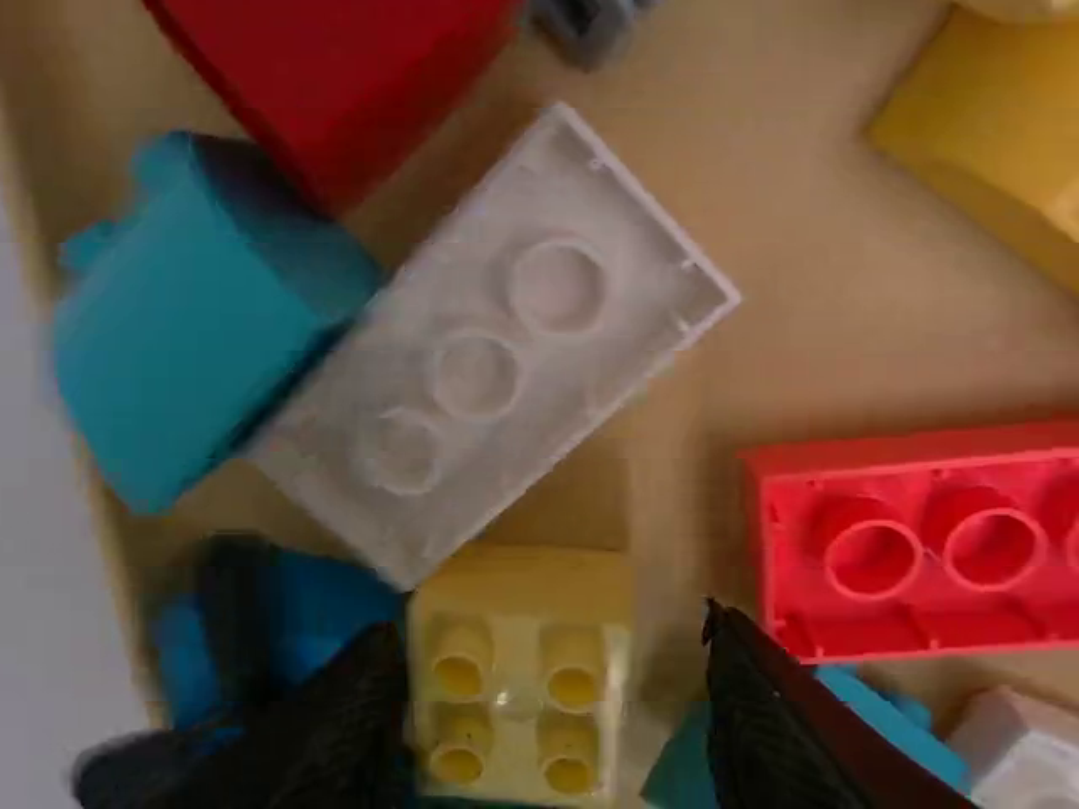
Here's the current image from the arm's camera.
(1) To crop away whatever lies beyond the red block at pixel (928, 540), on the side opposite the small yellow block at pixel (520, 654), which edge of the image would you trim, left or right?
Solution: Right
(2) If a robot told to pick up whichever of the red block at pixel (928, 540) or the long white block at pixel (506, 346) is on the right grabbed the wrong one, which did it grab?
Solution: The long white block
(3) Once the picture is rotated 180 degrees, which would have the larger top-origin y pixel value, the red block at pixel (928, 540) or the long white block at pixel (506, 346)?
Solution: The long white block
